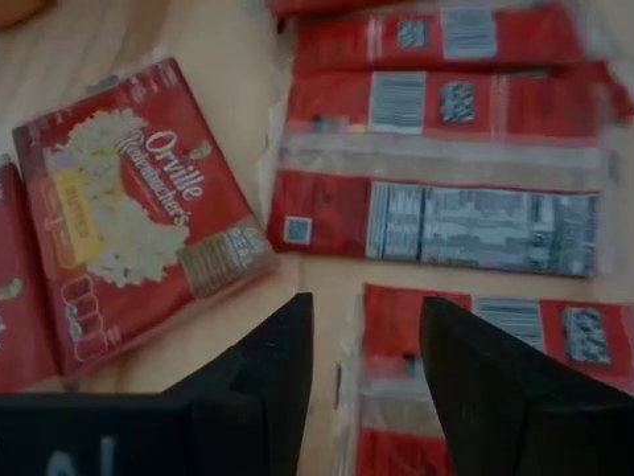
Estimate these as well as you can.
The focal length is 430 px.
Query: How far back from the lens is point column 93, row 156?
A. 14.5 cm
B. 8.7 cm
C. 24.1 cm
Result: C
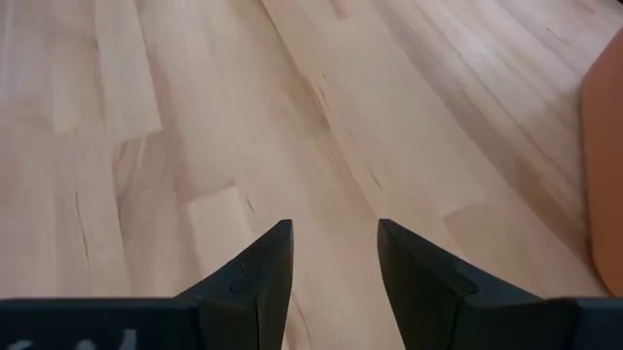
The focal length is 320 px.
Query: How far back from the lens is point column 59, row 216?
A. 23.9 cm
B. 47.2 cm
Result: A
